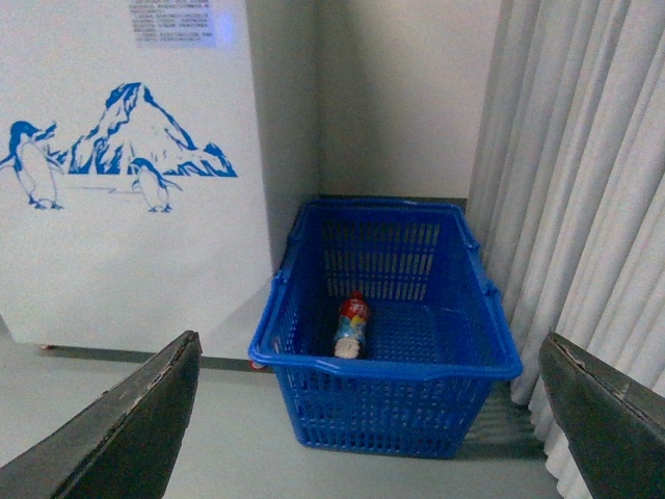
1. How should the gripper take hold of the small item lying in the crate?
Reach down from above without hitting the crate's sides, and grip it gently around its middle so it isn't crushed.
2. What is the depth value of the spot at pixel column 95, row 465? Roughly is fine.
About 6 cm
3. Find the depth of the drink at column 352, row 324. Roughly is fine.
About 83 cm
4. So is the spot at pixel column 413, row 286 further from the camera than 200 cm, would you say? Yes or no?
No
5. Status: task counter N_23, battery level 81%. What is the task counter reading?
The task counter reads N_23.
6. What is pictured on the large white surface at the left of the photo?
Blue penguins and mountains
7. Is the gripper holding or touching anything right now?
No, the gripper's jaws are open and aren't holding or touching anything.
